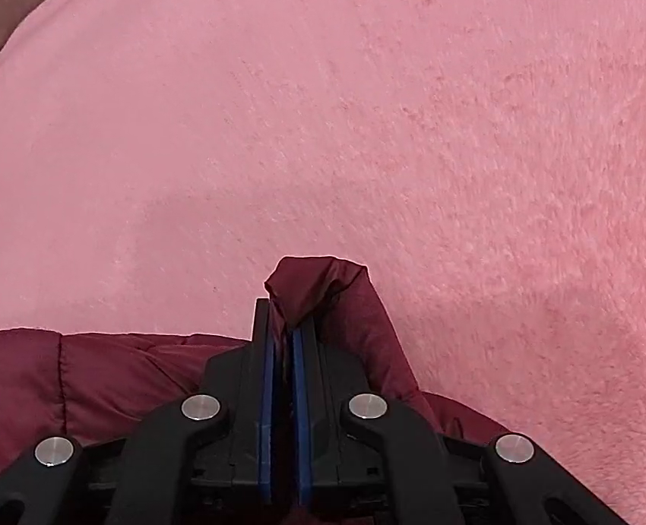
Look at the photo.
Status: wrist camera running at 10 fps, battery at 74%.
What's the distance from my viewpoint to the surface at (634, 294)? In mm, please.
104

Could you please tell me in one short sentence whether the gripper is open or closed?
The gripper is nearly closed, with fabric pinched between its jaws.

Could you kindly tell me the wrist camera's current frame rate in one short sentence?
The wrist camera is running at 10 fps.

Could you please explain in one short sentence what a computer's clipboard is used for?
A clipboard temporarily holds copied or cut data so that it can be pasted elsewhere.

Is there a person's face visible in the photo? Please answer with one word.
No

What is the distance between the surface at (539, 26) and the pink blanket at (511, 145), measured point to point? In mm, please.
67

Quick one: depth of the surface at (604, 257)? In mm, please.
112

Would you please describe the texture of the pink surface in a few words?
Soft, fluffy and fuzzy

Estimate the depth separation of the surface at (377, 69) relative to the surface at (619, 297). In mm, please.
79

